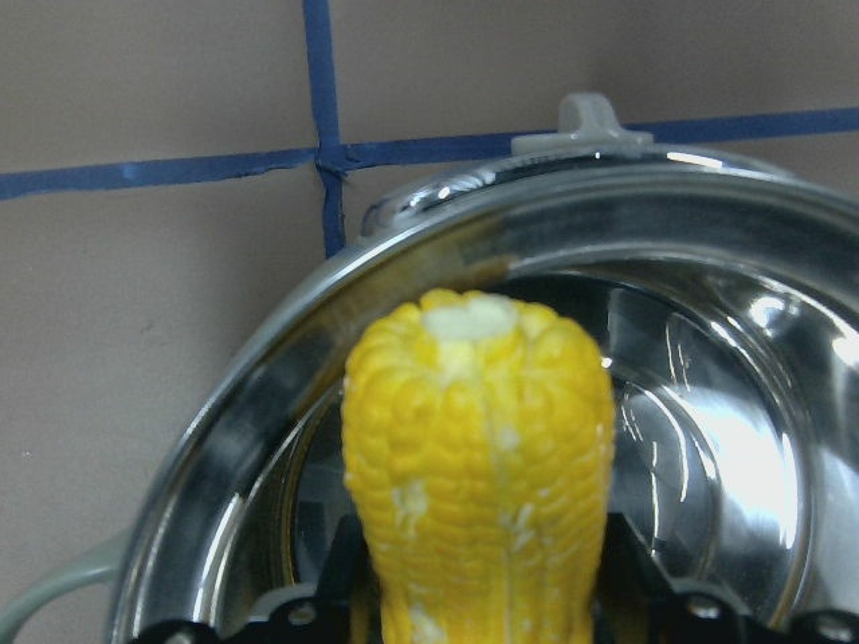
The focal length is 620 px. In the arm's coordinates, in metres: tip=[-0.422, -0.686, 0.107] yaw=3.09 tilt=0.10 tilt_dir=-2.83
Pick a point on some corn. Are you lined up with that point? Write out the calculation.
Corn: pixel (478, 409)
Spot straight below the gripper: (481, 547)
Offset right in the picture ≈ -0.005 m
Offset up in the picture ≈ 0.045 m
Picture right, in the arm's axes = (cos(yaw), sin(yaw)) = (cos(3.09), sin(3.09)) = (-0.999, 0.052)
Picture up, in the arm's axes = (-sin(yaw), cos(yaw)) = (-0.052, -0.999)
Move = offset right × picture right + offset up × picture up = -0.005 × (-0.999, 0.052) + 0.045 × (-0.052, -0.999) = (0.003, -0.045) m
Target = tip + move = (-0.422, -0.686) + (0.003, -0.045) = (-0.419, -0.731) m
Distance to move = √(0.003² + (-0.045)²) = 0.045 m
Lined up (within 0.02 m)? 0.045 ≥ 0.02, so no
